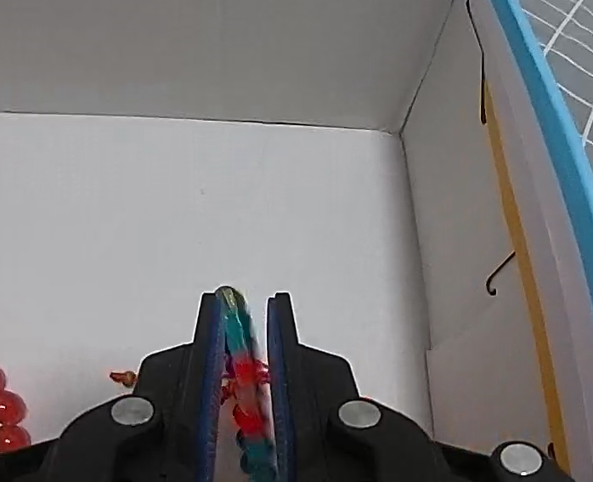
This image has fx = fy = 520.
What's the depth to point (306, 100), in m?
about 0.241 metres

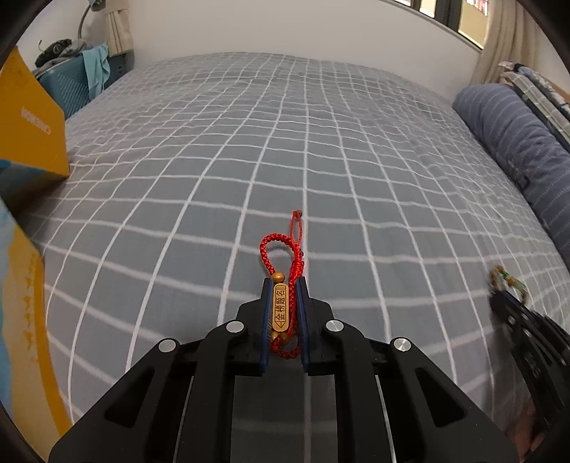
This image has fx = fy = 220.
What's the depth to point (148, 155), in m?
about 0.228 metres

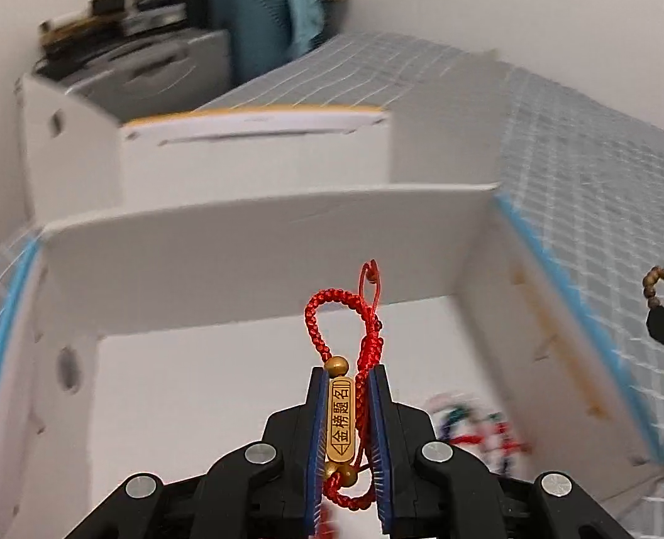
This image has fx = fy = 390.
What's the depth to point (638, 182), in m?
about 0.632 metres

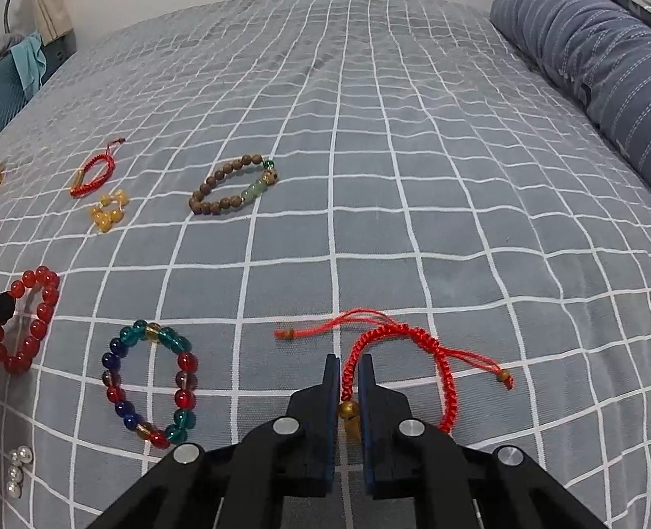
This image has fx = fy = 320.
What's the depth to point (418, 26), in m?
about 0.584 metres

